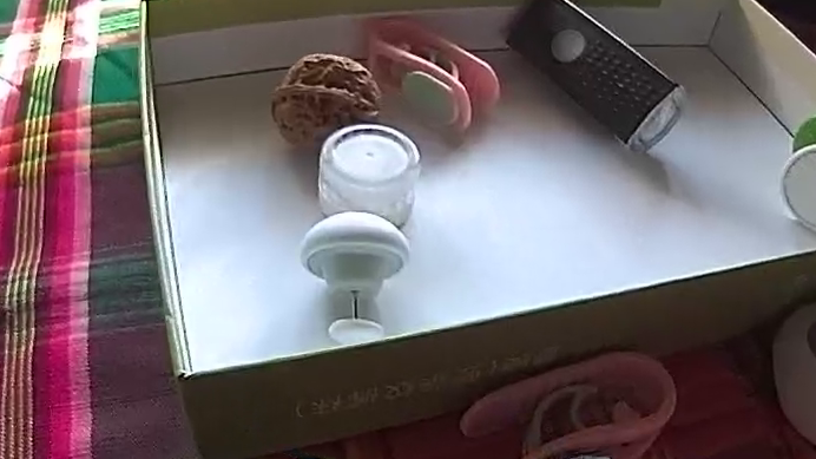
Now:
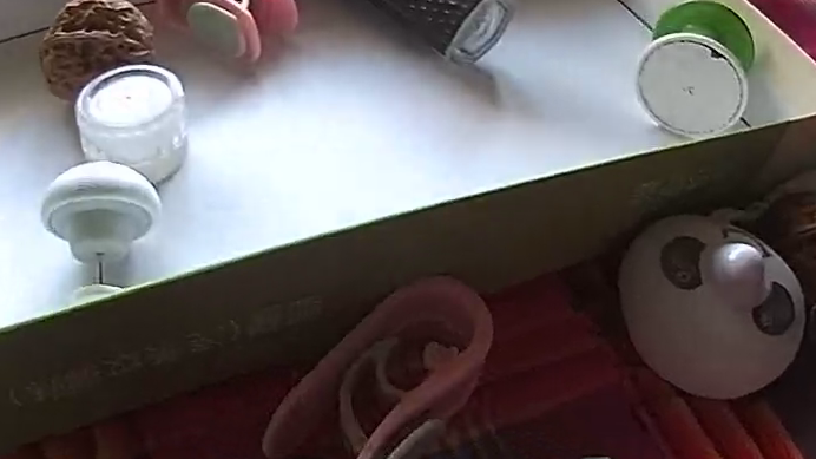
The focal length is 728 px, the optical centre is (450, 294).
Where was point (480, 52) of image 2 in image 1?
[652, 142]
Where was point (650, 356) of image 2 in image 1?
[793, 416]
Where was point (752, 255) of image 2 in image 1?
out of view
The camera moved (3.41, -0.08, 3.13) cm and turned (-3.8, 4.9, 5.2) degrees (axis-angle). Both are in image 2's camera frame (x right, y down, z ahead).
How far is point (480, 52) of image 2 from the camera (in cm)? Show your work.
Match in image 1: (652, 142)
Lens distortion: too large to triangulate
Depth ≈ 21.1 cm
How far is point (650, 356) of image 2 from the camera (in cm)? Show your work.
Match in image 1: (793, 416)
Lens distortion: too large to triangulate
Depth ≈ 15.3 cm
